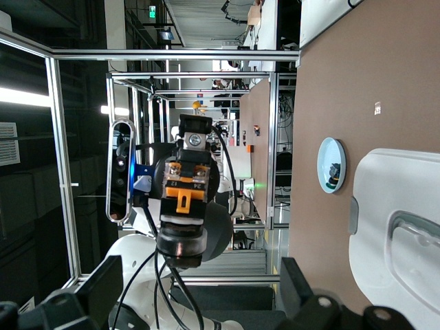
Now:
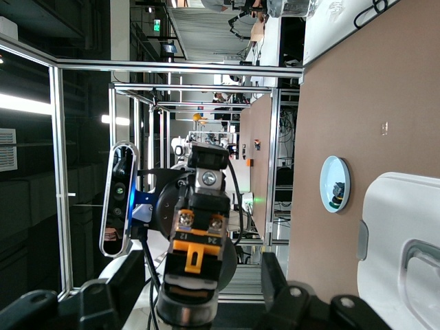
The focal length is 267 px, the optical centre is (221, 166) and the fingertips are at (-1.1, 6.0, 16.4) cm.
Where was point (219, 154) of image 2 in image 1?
[204, 120]
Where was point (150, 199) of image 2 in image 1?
[149, 171]
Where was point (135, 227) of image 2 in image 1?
[136, 196]
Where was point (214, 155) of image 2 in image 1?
[199, 122]
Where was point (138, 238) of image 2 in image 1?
[140, 205]
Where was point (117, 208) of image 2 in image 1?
[120, 179]
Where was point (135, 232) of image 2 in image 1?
[137, 200]
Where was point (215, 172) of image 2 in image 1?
[200, 135]
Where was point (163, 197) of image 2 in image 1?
[159, 166]
